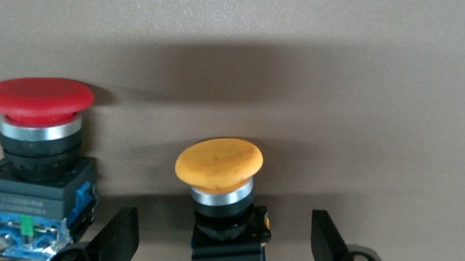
Left or right of the claw is the red button?
(A) right
(B) left
Answer: B
To get my fingers lined up with the round yellow-orange cap, which way and how far do I move sideways?
Answer: left 0.3 cm
